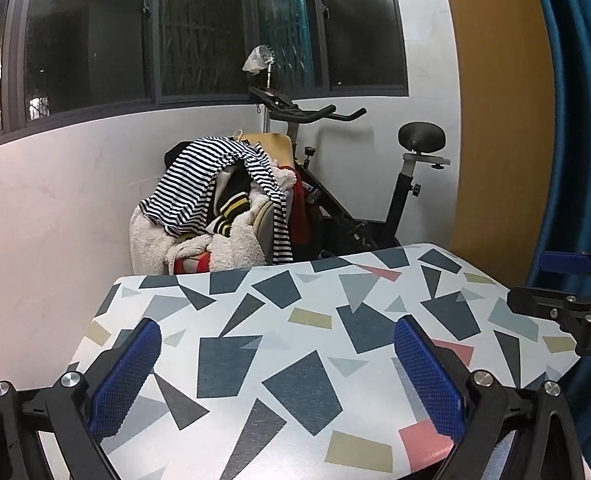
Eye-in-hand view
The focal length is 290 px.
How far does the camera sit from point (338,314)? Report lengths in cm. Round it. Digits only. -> 56
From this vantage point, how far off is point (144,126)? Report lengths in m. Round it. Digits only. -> 1.05
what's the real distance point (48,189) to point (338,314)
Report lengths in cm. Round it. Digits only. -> 104
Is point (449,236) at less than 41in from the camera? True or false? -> false
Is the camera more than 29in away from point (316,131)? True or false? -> true
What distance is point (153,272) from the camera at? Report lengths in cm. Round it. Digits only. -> 97
